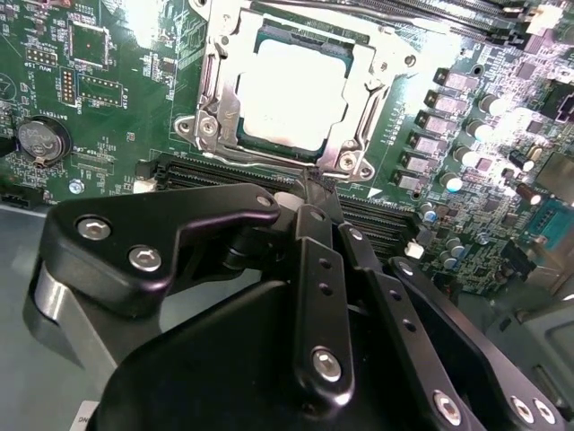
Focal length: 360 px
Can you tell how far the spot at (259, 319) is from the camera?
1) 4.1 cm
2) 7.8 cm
2
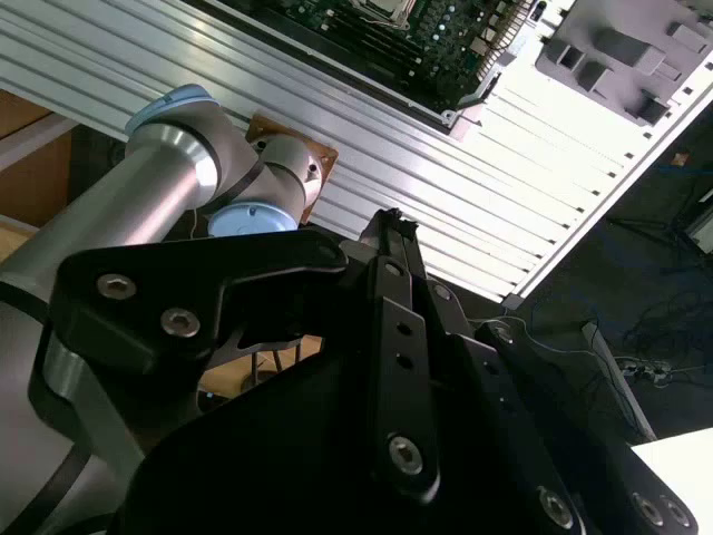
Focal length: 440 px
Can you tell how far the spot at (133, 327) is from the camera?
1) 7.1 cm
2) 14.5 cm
1
